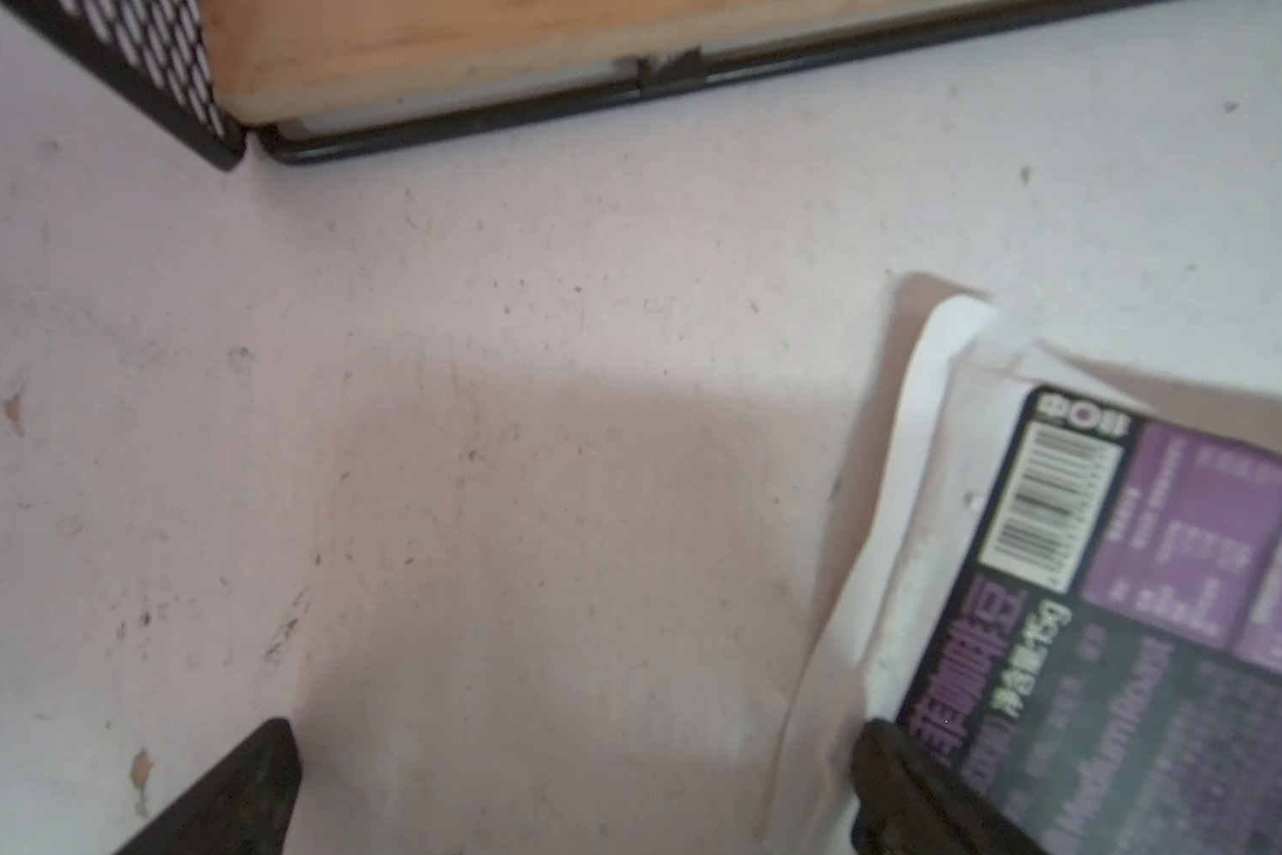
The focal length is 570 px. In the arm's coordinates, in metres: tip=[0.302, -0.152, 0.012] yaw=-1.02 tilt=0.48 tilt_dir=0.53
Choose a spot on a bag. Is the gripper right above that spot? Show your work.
Bag: at (1167, 635)
Spot straight below the gripper: (571, 744)
Error right in the image ≈ 0.092 m
Error up in the image ≈ 0.021 m
Image right, in the arm's axes = (cos(yaw), sin(yaw)) = (cos(-1.02), sin(-1.02)) = (0.523, -0.852)
Image up, in the arm's axes = (-sin(yaw), cos(yaw)) = (0.852, 0.523)
Move = error right × image right + error up × image up = 0.092 × (0.523, -0.852) + 0.021 × (0.852, 0.523) = (0.066, -0.067) m
Goal = tip + move = (0.302, -0.152) + (0.066, -0.067) = (0.368, -0.219) m
Distance to move = √(0.066² + (-0.067)²) = 0.094 m
Lined up (within 0.02 m)? 0.094 ≥ 0.02, so no
